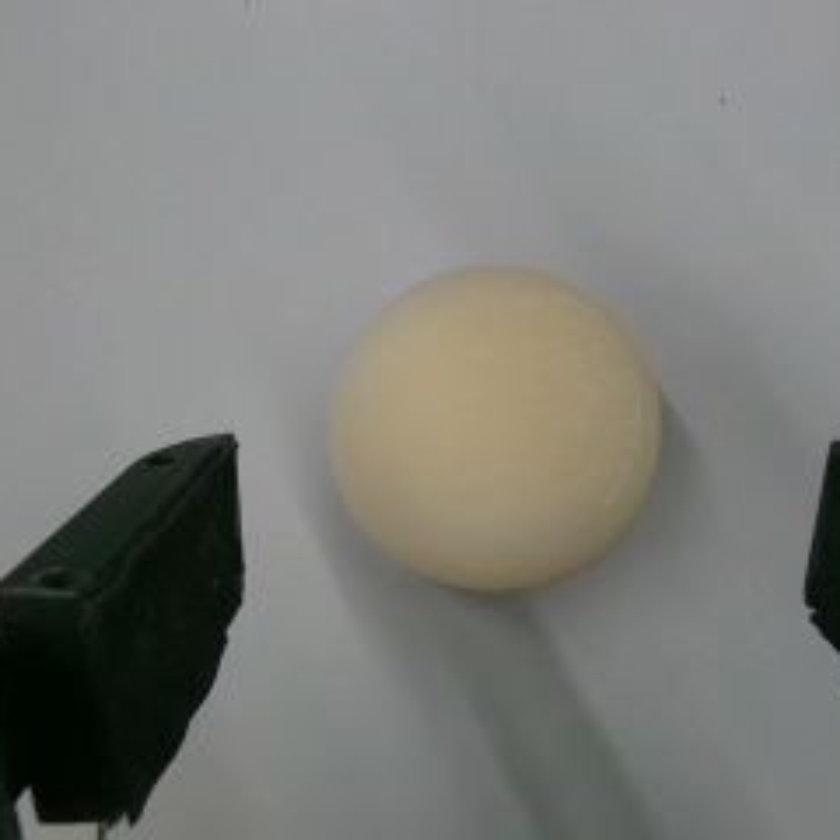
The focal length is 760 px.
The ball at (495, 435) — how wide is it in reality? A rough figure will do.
3 inches.
